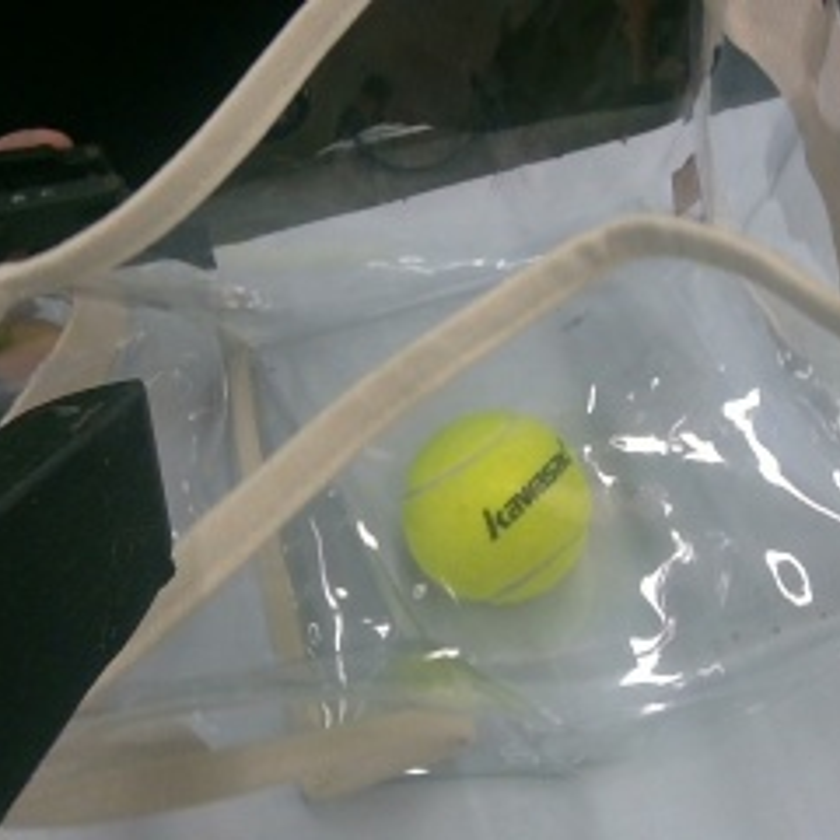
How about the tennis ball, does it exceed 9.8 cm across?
no
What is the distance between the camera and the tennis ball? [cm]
The depth of the tennis ball is 24.2 cm.
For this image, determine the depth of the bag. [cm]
From where the picture was taken, the bag is about 34.8 cm away.
